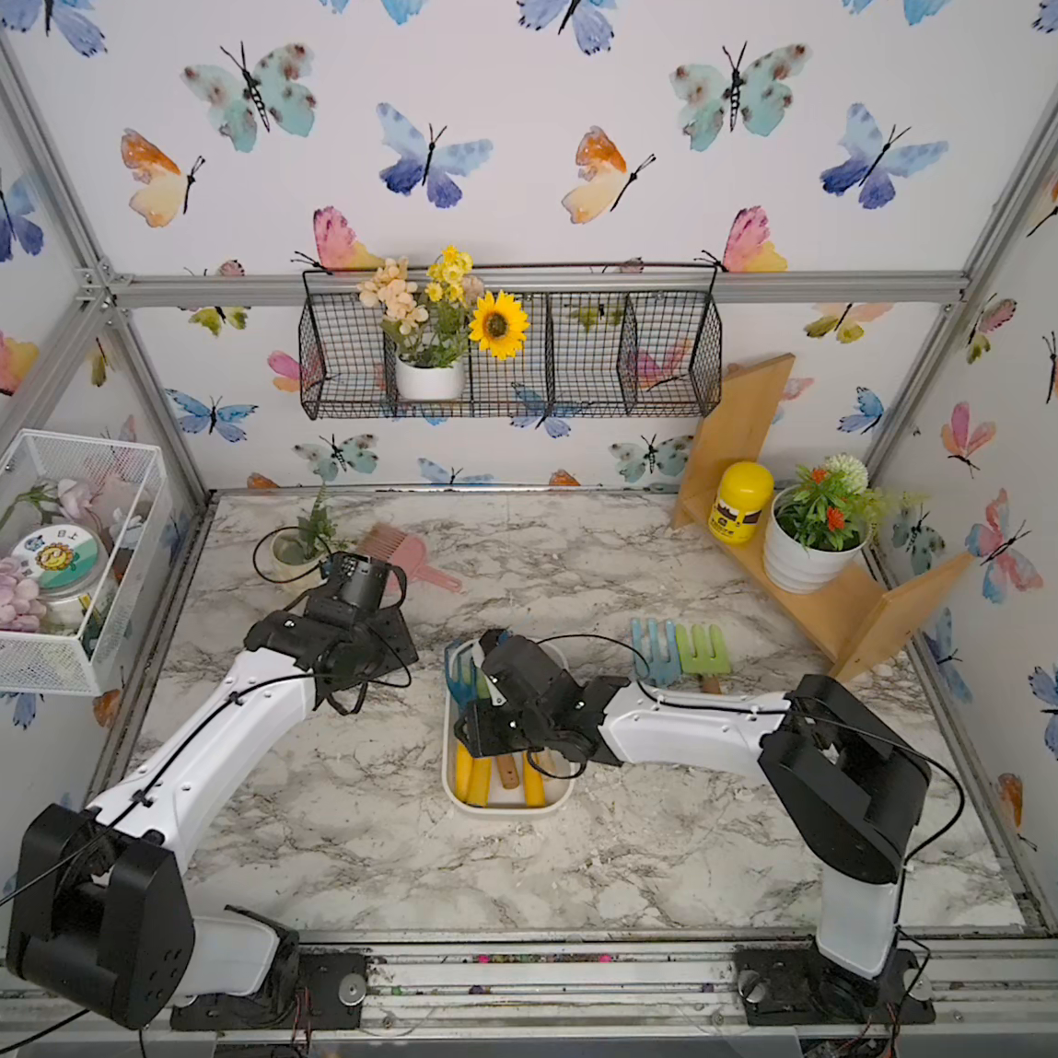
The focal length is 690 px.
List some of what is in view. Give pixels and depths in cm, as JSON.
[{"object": "white pot red flowers", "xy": [819, 521], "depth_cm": 88.5}, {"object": "wooden corner shelf", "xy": [846, 626], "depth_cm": 95.6}, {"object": "yellow jar", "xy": [746, 486], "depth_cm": 99.5}]
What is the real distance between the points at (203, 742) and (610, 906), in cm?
54.4
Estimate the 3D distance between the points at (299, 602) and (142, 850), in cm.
27.3
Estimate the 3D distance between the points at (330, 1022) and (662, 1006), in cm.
35.4
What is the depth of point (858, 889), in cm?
51.1
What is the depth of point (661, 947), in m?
0.784
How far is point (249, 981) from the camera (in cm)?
62.2
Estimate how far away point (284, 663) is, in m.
0.561
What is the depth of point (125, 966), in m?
0.406
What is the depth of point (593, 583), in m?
1.114
